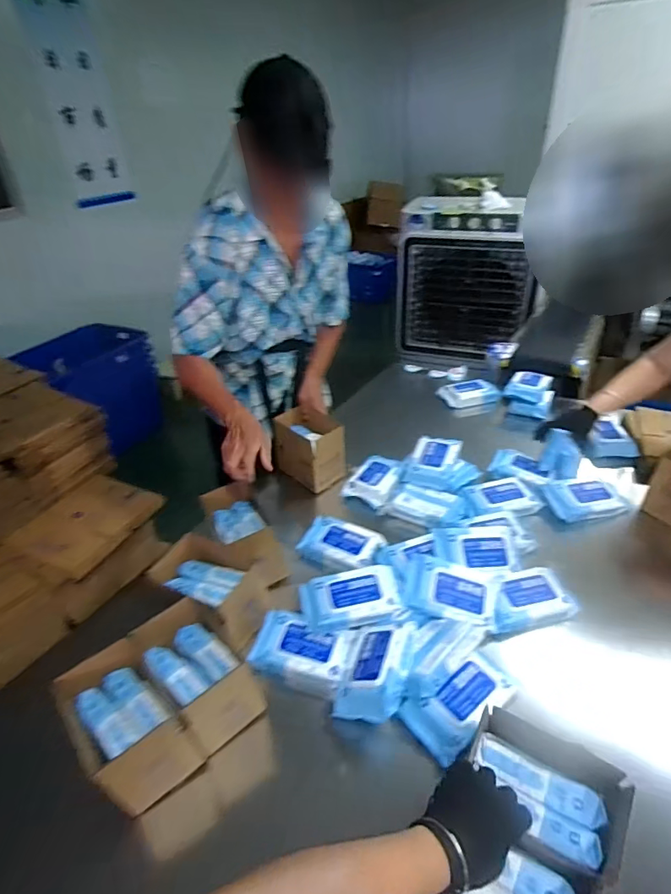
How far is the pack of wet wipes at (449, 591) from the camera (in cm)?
87.5
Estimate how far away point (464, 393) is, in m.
1.524
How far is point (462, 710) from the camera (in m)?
0.743
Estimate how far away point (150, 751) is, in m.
0.631
